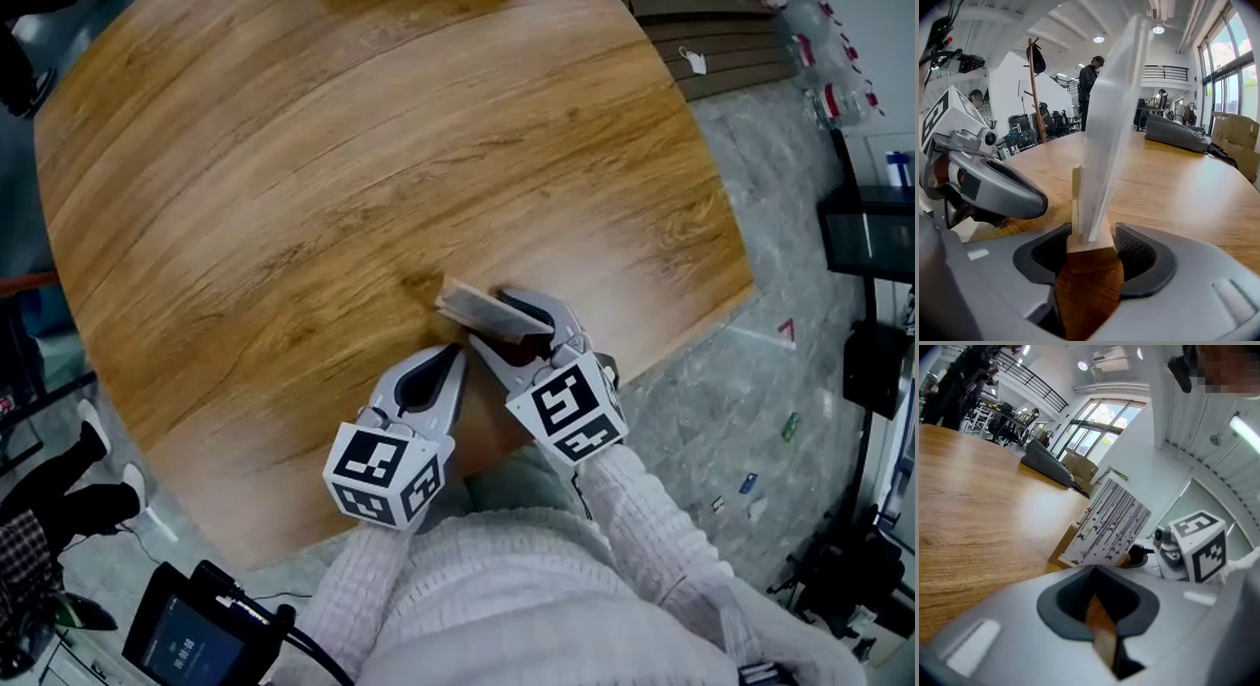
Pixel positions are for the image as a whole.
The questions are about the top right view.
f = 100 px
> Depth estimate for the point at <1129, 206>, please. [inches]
Estimated at 5.3 in.
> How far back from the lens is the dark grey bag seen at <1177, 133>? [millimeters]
Its depth is about 326 mm.
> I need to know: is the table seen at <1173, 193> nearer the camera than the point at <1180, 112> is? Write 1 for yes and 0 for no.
1
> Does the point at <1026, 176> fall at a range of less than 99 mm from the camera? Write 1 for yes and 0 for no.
0
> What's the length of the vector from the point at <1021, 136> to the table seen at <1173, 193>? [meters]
Looks like 1.673 m.
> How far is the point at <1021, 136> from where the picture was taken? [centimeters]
Depth: 126.4 cm.
